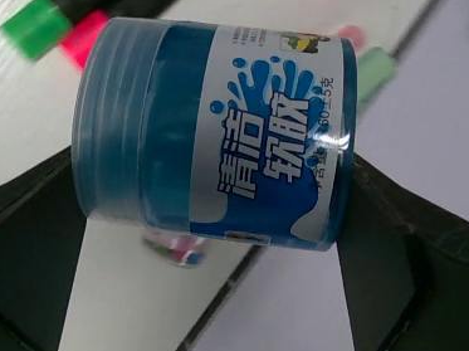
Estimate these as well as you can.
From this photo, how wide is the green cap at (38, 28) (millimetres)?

Roughly 33 millimetres.

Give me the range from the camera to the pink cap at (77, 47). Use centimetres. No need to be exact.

Roughly 30 centimetres.

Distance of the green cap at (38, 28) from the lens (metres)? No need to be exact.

Roughly 0.29 metres.

